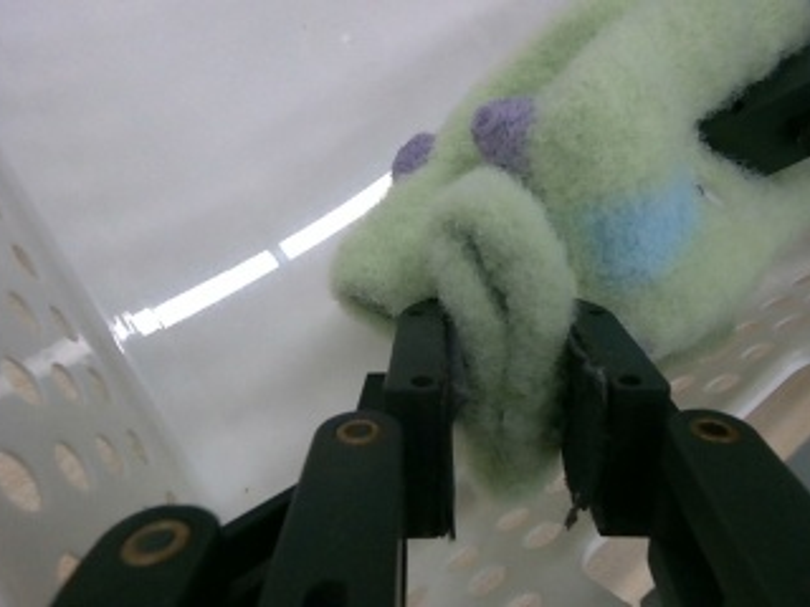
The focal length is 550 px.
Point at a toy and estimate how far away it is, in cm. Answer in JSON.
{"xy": [593, 163], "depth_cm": 8.9}
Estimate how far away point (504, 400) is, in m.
0.095
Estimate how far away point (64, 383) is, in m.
0.100
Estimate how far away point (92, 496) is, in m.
0.087
